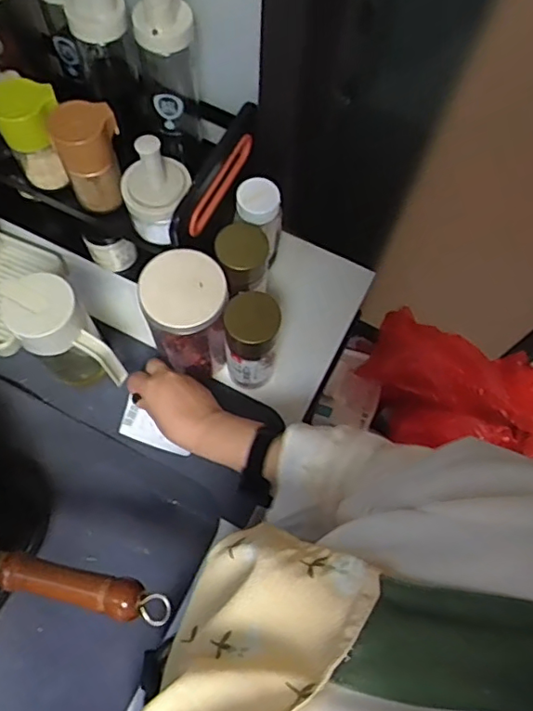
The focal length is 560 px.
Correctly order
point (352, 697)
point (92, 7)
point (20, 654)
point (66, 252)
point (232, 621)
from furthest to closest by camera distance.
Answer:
point (66, 252) > point (20, 654) > point (92, 7) > point (232, 621) > point (352, 697)

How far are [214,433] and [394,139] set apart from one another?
0.760 m

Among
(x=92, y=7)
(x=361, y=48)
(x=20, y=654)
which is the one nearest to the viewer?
(x=92, y=7)

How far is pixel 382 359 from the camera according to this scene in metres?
0.947

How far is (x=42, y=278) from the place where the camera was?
600 millimetres

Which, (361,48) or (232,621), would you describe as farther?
(361,48)

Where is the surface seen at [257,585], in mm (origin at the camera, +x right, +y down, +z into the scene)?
(-5, 140, 338)

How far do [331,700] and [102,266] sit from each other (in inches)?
25.44

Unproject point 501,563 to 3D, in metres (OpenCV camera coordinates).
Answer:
(0.107, 0.095, 0.254)

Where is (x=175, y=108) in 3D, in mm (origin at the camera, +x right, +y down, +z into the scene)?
(-104, -284, 640)

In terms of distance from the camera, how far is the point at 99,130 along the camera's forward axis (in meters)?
0.582

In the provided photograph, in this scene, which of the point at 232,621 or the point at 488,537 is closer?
the point at 488,537

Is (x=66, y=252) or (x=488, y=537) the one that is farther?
(x=66, y=252)

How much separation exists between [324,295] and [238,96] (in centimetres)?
29.1

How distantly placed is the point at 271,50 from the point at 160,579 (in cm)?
60.8

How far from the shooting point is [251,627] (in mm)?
327

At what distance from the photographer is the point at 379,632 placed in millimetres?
264

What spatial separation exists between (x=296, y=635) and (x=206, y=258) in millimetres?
424

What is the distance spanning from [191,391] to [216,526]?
0.185m

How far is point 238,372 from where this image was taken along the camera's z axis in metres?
0.710

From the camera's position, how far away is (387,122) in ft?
3.605

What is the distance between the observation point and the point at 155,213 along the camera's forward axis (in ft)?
1.998

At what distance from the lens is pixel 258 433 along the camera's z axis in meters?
0.563
